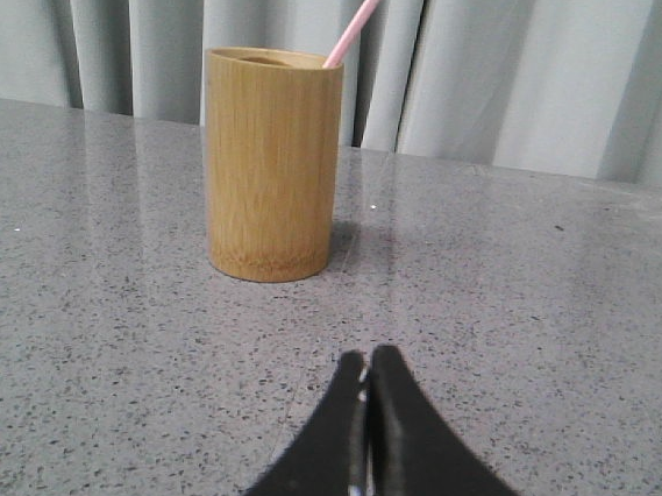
the bamboo cylinder at (275, 161) width:
77 millimetres
sensor-to-chopstick at (360, 19) distance:
333 millimetres
the bamboo cylinder at (275, 161) length:
148 millimetres
